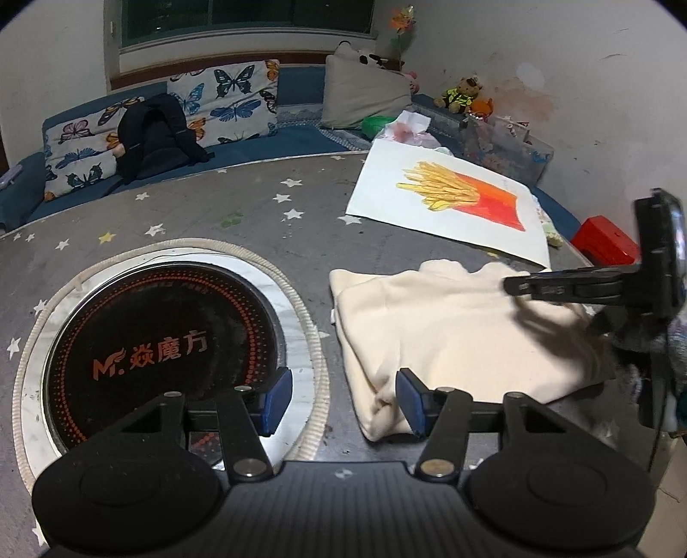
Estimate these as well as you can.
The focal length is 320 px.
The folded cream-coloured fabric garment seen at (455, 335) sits 0.244 metres from the camera.
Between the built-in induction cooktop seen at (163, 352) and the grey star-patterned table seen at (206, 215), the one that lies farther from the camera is the grey star-patterned table.
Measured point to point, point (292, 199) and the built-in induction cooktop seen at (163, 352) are 0.262 metres apart.
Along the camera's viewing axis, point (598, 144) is 1.019 metres out.
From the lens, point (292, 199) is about 0.411 metres away.
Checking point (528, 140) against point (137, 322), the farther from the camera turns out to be point (528, 140).
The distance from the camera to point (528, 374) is 0.224 metres.
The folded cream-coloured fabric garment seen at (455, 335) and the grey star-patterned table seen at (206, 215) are 0.321 metres apart.
